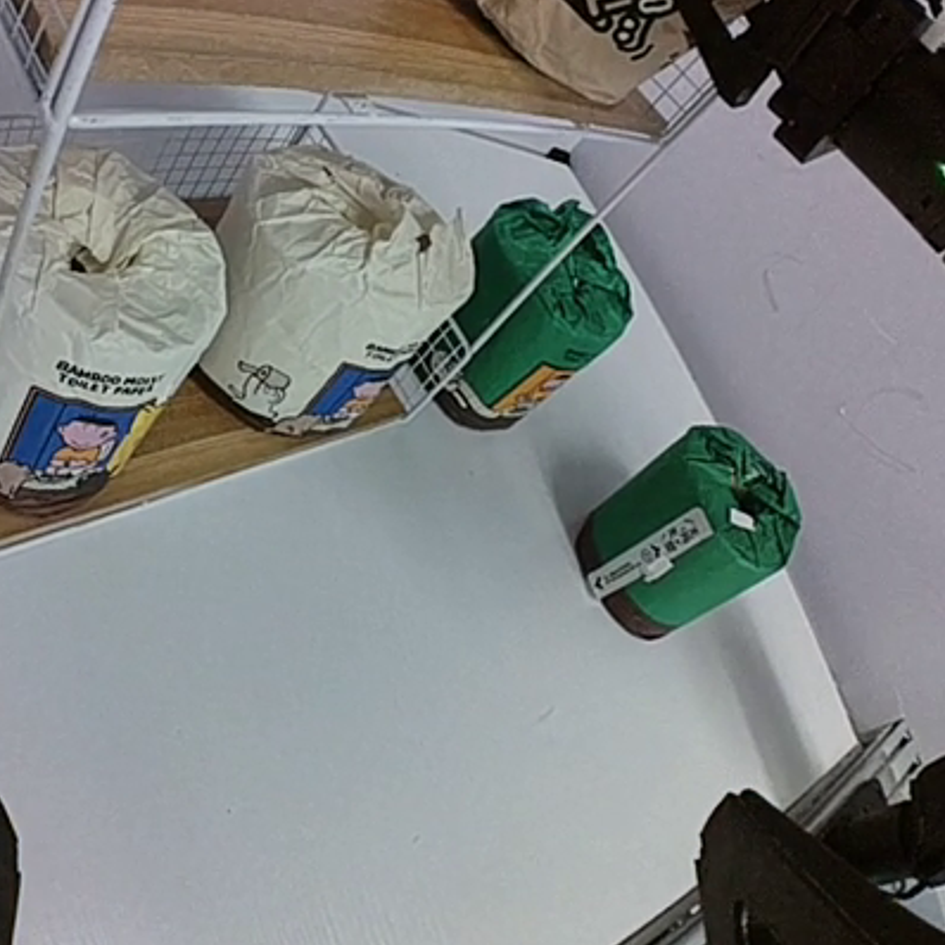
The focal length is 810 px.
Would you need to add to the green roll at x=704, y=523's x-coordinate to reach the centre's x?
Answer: no
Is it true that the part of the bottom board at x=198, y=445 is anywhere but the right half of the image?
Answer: yes
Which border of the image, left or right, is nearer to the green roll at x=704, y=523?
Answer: right
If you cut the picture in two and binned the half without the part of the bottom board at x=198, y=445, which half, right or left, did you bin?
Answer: right
